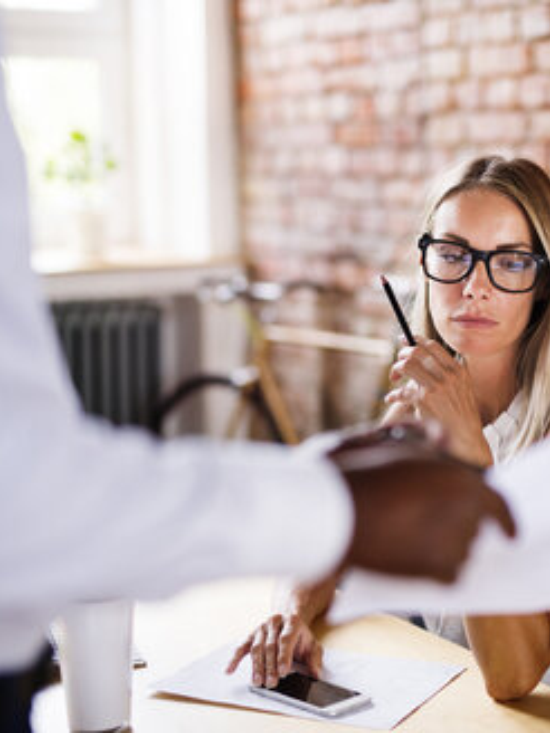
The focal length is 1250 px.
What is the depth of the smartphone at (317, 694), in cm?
128.3
